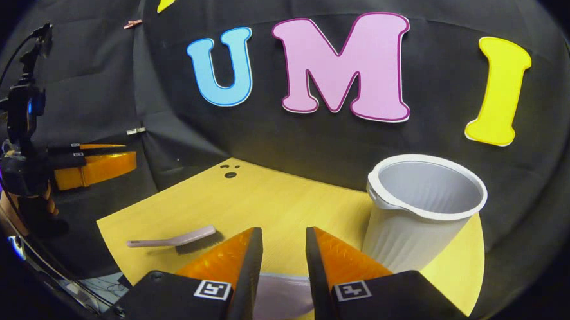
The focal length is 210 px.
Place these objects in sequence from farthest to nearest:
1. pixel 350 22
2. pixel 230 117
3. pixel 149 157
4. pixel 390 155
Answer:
pixel 149 157 → pixel 230 117 → pixel 390 155 → pixel 350 22

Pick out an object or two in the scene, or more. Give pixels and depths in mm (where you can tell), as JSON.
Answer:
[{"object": "yellow desktop", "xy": [272, 201], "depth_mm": 696}, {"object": "grey ribbed garbage bin", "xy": [420, 214], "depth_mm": 251}, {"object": "pale dustpan", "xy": [283, 299]}, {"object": "small pale pink broom", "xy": [174, 239], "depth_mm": 442}]

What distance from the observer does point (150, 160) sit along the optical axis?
3.695 ft

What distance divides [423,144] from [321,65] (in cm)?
37.2

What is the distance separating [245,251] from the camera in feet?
0.366

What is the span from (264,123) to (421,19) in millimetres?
624

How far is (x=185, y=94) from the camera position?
871mm

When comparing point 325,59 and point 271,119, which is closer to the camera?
point 325,59

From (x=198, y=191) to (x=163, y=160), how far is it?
0.542 m

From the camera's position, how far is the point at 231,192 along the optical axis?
0.761m

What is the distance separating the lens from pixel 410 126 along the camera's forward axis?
0.463m

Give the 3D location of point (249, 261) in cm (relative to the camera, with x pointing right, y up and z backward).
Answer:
(-2.0, -6.4, -10.1)

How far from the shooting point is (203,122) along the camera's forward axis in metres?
0.914

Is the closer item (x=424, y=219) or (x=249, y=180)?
(x=424, y=219)

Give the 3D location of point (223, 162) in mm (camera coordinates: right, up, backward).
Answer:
(-312, -17, -1016)

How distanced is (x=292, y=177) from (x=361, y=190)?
28.6 centimetres

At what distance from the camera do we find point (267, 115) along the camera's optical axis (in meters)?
0.692

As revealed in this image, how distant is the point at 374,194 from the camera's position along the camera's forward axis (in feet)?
1.086
